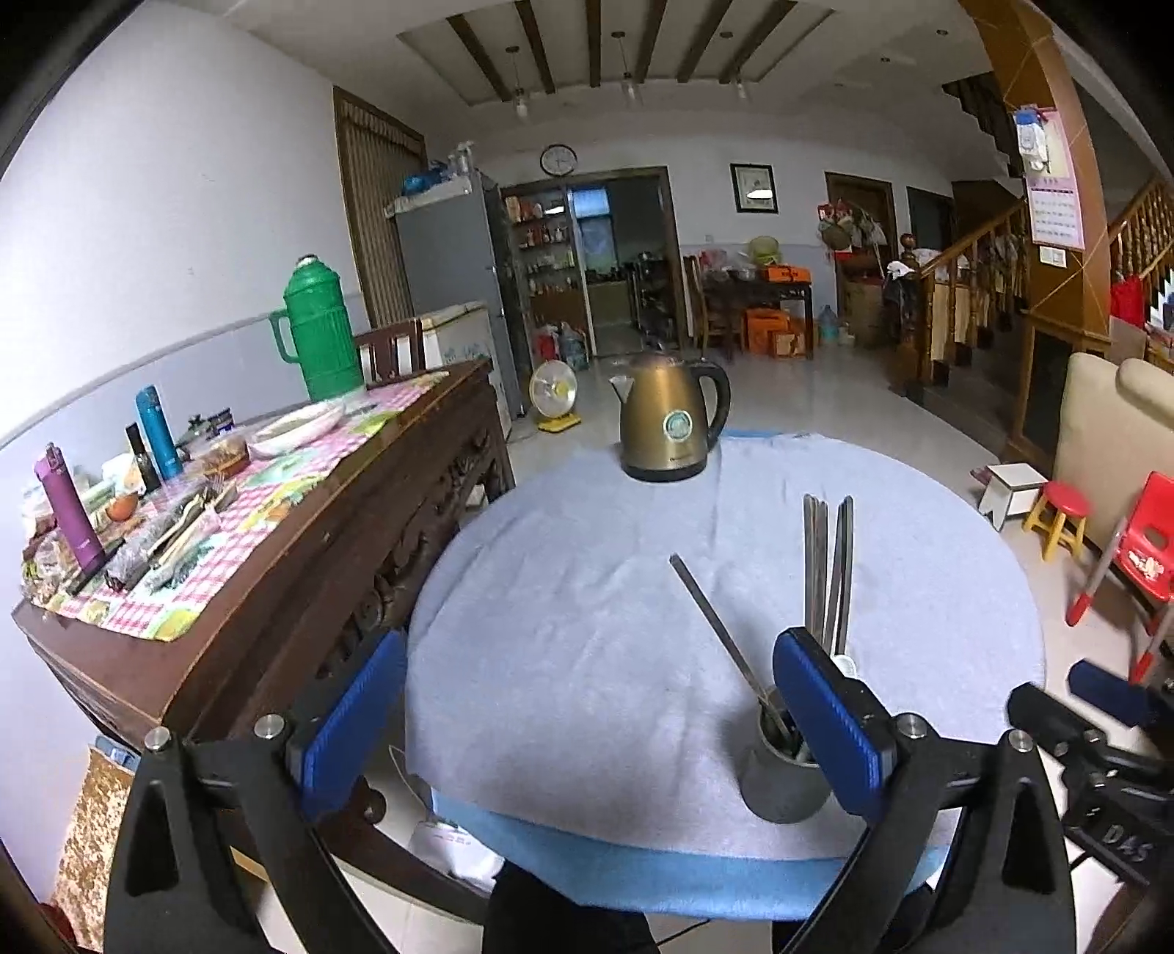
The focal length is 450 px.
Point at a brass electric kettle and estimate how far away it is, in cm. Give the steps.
Location: (666, 439)
Opposite edges: (665, 355), (683, 478)
Span in pixels = sqrt((683 - 665)^2 + (478 - 355)^2) = 124 px
Physical span ≈ 21.0 cm
Depth = focal length * physical span / span in pixels = 450 * 21.0 / 124 = 76.2 cm
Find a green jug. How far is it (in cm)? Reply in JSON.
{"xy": [320, 326], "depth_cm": 71.9}
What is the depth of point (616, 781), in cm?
32.6
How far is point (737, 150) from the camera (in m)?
3.424
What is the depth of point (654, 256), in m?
4.423
